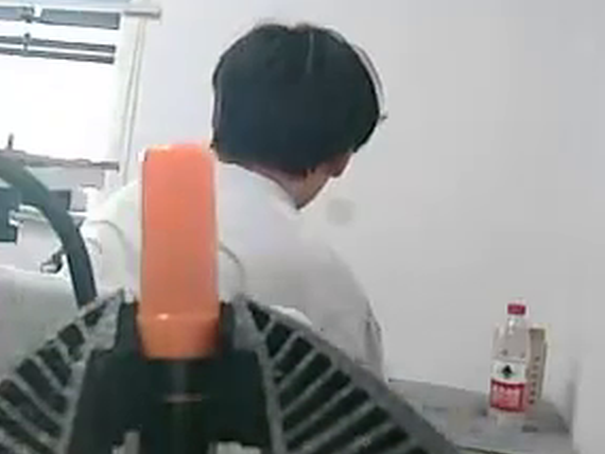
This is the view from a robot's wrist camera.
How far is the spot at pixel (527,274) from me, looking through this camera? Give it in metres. 1.879 metres
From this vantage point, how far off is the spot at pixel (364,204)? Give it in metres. 1.942 metres
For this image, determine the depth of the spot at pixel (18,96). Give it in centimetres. 211.2 centimetres
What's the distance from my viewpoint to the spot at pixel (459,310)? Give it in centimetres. 190.5 centimetres
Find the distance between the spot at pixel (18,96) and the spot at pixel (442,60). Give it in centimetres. 94.1 centimetres
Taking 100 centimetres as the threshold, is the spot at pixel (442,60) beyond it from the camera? yes
